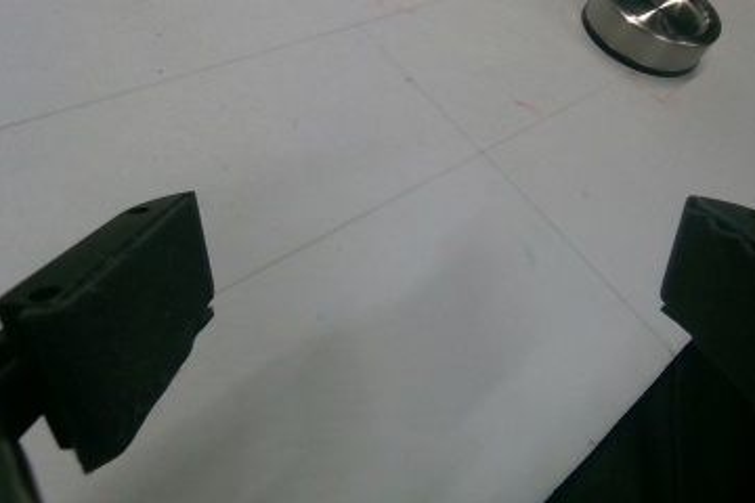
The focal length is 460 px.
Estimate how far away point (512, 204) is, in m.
0.185
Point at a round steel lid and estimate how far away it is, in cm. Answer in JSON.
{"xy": [657, 34], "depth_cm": 23.7}
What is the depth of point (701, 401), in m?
0.157
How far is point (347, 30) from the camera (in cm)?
21.7
